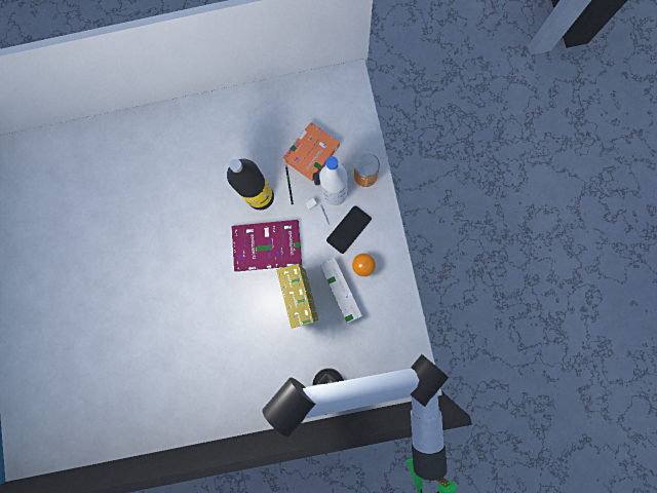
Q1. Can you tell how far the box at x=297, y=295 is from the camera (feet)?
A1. about 3.6 ft

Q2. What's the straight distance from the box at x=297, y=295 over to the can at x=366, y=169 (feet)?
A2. about 1.4 ft

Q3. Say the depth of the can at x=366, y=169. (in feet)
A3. about 4.0 ft

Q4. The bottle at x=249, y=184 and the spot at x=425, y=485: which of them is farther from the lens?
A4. the spot at x=425, y=485

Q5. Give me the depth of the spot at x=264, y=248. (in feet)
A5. about 4.3 ft

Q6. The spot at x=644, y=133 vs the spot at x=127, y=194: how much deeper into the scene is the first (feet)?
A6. about 2.8 ft

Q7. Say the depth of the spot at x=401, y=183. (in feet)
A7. about 7.4 ft

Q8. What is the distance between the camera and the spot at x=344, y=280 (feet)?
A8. about 4.1 ft

